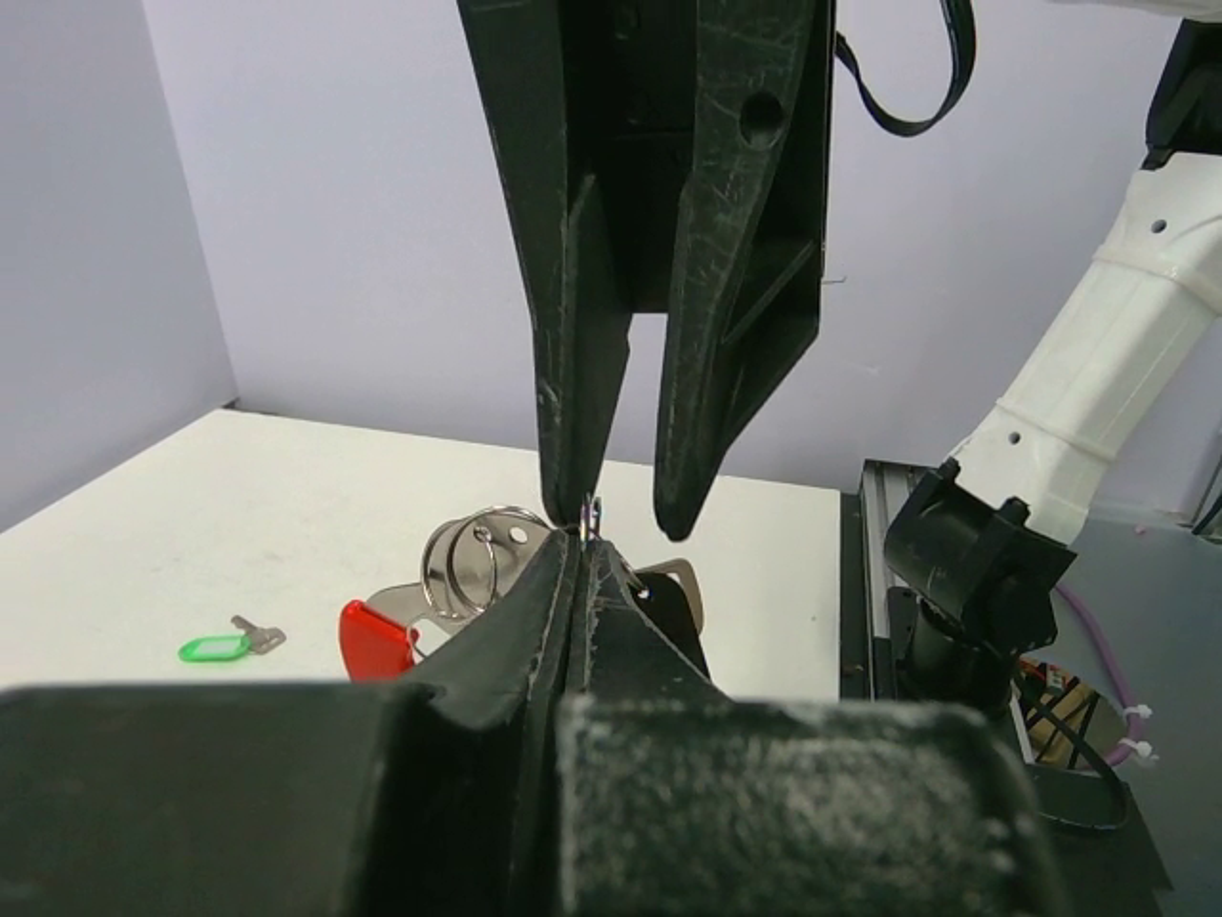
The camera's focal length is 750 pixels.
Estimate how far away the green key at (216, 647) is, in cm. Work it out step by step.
True size ≈ 4.8 cm
Opposite edges: (180, 650), (250, 646)
Size in the image = √((250 - 180)² + (650 - 646)²) = 70 px
Depth = focal length · true size / size in the image = 750 · 4.8 / 70 = 51.4 cm
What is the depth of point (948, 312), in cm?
66.1
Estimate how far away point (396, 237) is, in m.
0.77
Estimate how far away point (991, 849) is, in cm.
2.9
